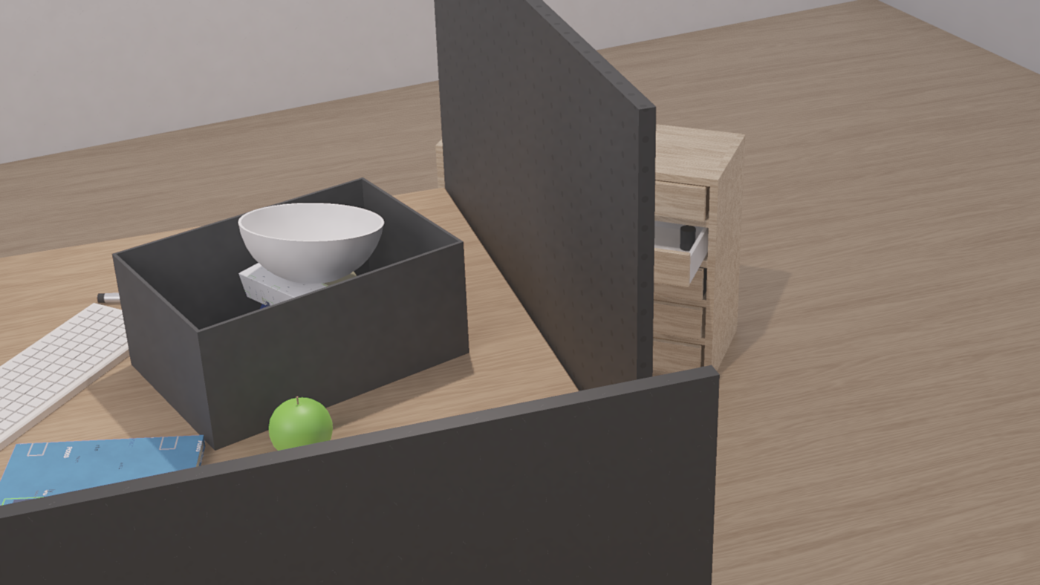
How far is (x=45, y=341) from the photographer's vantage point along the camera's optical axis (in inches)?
84.61

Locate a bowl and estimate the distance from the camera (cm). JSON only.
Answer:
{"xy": [310, 226], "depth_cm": 213.2}

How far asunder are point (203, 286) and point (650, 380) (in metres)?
0.808

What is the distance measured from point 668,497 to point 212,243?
31.72 inches

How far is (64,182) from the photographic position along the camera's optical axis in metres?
4.715

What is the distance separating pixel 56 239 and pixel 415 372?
2587mm

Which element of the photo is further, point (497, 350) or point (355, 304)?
point (497, 350)

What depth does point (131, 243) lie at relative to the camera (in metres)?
2.442

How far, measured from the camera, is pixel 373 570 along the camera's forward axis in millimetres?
1550

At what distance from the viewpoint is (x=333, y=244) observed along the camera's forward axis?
196.7cm

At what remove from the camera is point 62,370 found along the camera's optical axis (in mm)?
2079

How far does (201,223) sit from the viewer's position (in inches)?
174.79

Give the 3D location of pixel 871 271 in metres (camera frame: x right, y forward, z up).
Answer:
(0.916, 4.070, 0.055)

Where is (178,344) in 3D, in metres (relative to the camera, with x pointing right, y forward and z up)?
(-0.421, 1.922, -0.064)

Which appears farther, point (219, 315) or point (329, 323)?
point (219, 315)

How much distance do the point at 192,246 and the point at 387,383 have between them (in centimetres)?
32.6

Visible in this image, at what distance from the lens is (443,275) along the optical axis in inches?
80.34

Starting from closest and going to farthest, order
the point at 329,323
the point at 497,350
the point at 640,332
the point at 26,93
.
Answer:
the point at 640,332 < the point at 329,323 < the point at 497,350 < the point at 26,93
